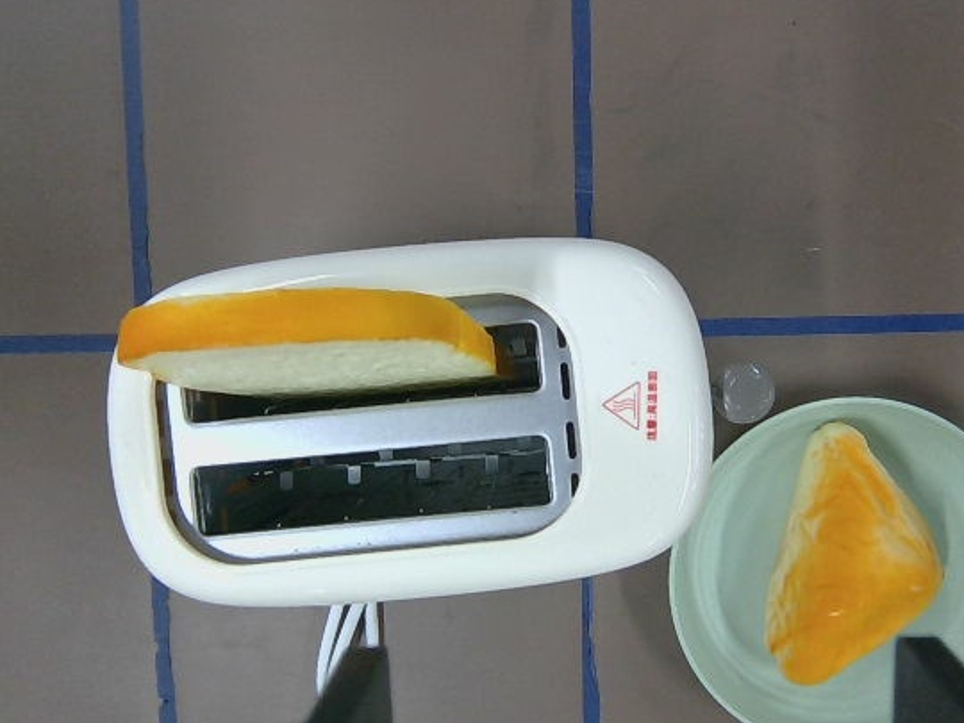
Q1. What is the forward (approach-axis) distance from the jaw tips to the green plate at 732,625?
A) 299 mm
B) 65 mm
C) 139 mm
A1. A

Q2. what's the side-to-side gap from the fingers to the green plate at 732,625
A) 77 mm left
B) 77 mm right
A2. B

